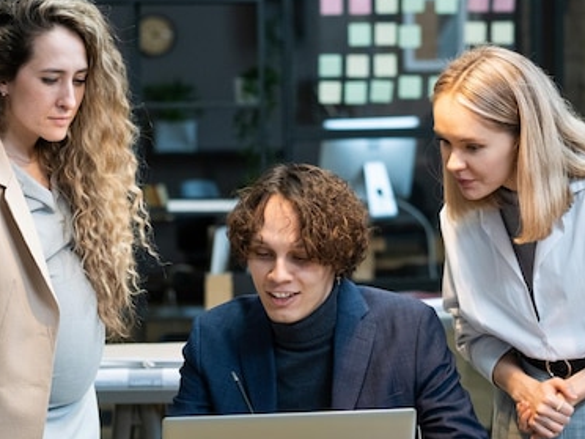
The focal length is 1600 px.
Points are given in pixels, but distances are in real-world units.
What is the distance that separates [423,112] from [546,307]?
14.0ft

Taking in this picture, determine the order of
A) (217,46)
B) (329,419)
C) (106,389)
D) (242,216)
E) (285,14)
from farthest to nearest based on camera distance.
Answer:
(217,46) → (285,14) → (106,389) → (242,216) → (329,419)

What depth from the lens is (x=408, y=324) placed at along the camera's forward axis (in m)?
2.72

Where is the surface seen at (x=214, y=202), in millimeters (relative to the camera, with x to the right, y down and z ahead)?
(-372, -83, 7637)

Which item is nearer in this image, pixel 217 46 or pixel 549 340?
pixel 549 340

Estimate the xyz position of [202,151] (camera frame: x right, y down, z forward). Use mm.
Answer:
(-512, -383, 9040)

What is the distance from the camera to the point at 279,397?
2.69m

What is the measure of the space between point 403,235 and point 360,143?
1.51ft

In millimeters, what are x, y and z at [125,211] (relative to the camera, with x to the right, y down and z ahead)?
(-322, -15, 3074)

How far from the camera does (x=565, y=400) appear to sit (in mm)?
2853

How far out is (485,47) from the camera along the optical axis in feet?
9.42

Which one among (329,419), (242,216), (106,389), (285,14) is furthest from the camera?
(285,14)

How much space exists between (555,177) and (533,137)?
87 millimetres

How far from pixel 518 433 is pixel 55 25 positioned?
3.70 ft

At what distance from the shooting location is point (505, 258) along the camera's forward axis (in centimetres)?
291

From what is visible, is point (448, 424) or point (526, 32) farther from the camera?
point (526, 32)

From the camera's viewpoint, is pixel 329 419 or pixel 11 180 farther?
pixel 11 180

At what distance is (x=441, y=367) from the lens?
2707 millimetres

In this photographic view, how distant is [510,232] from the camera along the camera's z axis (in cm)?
293

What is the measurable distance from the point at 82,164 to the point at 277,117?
600 cm

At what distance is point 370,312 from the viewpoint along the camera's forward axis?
2.72 meters

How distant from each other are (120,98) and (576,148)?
85cm

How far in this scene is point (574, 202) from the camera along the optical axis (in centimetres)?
283
